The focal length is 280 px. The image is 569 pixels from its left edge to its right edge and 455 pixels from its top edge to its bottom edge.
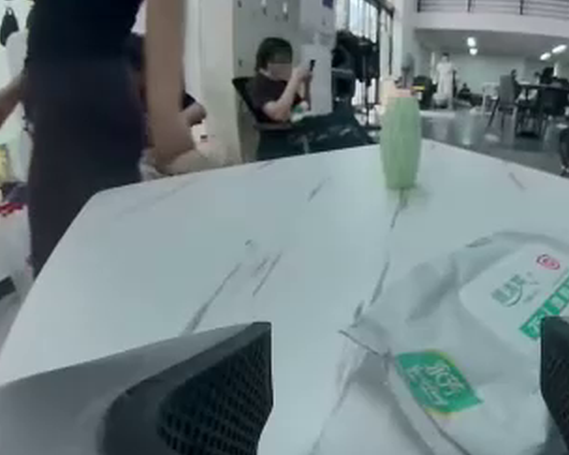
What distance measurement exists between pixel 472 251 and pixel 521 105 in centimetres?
399.0

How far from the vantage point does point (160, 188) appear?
467 mm

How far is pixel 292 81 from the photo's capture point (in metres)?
1.751

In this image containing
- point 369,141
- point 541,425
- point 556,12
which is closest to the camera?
point 541,425

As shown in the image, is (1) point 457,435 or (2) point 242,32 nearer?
(1) point 457,435

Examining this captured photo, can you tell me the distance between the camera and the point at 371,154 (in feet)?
1.773

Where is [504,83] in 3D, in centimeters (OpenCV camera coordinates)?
(268.3, -186.4, 252.9)

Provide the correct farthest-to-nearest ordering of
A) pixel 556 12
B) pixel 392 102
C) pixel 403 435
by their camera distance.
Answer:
pixel 556 12, pixel 392 102, pixel 403 435

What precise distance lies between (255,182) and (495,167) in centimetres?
41.8

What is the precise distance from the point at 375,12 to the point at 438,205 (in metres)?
5.898

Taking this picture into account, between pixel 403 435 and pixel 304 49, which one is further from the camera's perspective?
pixel 304 49

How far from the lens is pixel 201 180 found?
478 mm

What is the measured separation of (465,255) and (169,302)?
216 millimetres

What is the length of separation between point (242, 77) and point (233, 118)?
46.3 centimetres

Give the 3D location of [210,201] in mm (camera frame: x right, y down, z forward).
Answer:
(-99, -33, 397)

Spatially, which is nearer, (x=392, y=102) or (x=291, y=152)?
(x=392, y=102)

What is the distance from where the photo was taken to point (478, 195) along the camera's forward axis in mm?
311

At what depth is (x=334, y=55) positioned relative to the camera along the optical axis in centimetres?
366.6

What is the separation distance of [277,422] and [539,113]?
4118 mm

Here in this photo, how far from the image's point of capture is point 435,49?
14.247 ft

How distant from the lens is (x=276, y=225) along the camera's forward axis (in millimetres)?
315

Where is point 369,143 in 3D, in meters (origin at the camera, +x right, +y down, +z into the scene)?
(0.550, -0.571, 1.797)

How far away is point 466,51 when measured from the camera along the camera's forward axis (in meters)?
3.955
